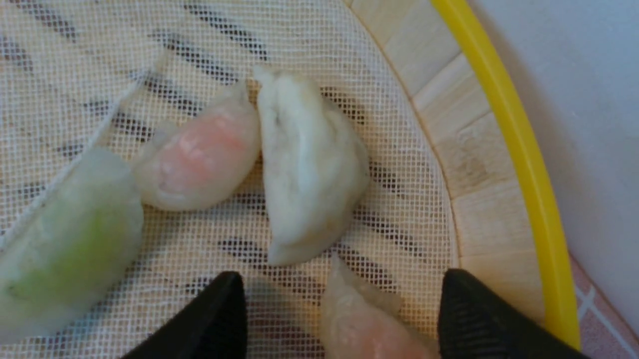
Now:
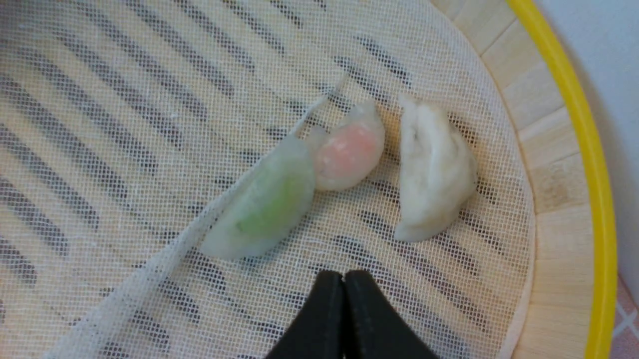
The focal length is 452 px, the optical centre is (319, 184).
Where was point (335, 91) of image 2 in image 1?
[155, 72]
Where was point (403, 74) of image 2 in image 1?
[248, 34]
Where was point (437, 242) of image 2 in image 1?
[331, 257]
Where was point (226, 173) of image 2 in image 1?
[1, 220]
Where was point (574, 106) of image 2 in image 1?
[473, 49]
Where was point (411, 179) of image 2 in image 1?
[276, 182]
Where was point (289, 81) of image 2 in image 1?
[82, 67]
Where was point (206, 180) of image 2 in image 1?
out of view
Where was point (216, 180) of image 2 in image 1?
out of view
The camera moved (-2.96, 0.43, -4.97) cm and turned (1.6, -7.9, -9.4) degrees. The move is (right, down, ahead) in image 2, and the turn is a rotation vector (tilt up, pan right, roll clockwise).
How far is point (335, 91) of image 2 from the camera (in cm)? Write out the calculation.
In image 1: (155, 72)
Lens distortion: small
Without the rotation = (155, 72) rotated by (-1.6, 7.9, 9.4) degrees = (241, 70)
Shift in x = 241 - 335 = -94 px
Pixels from centre = 241 - 319 = -78 px
Depth = (focal length * move right - pixels from centre * move ahead) / shift = (452 * (-2.96) - (-78) * (-4.97)) / (-94) = (-1337.92 - 387.66) / (-94) = -1725.58 / (-94) = 18.4 cm
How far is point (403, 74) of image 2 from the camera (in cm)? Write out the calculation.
In image 1: (248, 34)
Lens distortion: small
Without the rotation = (248, 34) rotated by (-1.6, 7.9, 9.4) degrees = (335, 45)
Shift in x = 335 - 403 = -68 px
Pixels from centre = 335 - 319 = 16 px
Depth = (focal length * move right - pixels from centre * move ahead) / shift = (452 * (-2.96) - 16 * (-4.97)) / (-68) = (-1337.92 - (-79.52)) / (-68) = -1258.4 / (-68) = 18.5 cm
